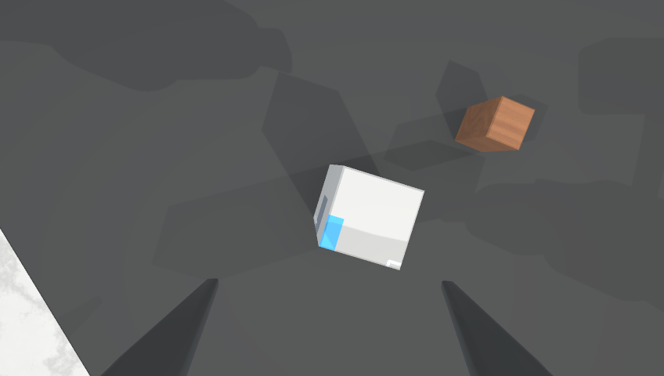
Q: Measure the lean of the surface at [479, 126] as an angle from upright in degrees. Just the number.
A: 0
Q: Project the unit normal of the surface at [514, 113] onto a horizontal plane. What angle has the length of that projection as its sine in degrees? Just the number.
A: 0
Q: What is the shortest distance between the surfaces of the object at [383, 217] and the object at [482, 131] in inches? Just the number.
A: 2.2
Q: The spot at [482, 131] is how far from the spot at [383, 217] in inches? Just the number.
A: 3.9
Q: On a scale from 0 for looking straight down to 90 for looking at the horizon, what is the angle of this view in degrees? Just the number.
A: 5
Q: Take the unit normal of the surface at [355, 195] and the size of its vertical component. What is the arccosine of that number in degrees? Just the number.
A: 0
